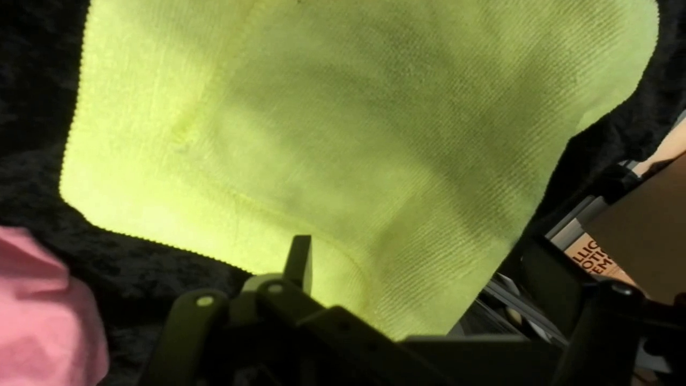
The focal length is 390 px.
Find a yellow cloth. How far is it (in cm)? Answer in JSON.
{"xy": [358, 122], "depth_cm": 16.6}
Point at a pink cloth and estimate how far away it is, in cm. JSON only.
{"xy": [53, 343], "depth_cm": 19.6}
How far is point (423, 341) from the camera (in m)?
0.096
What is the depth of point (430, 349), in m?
0.092
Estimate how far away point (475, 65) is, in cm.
15.4
